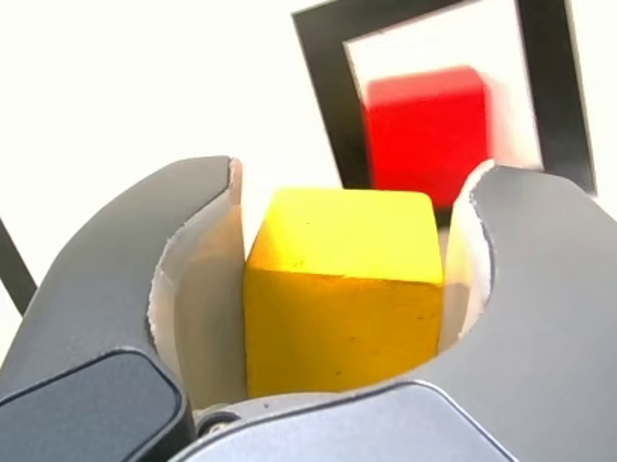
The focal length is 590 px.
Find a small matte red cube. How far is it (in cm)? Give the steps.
Pixel: (428, 119)
Endpoints: (367, 137), (488, 137)
Size in pixels = 488 - 367 = 121 px
Actual size: about 4.0 cm
Distance = focal length * actual size / size in pixels = 590 * 4.0 / 121 = 19.5 cm
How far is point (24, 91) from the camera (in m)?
0.268
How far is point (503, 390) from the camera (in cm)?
6.1
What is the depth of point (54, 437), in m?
0.065
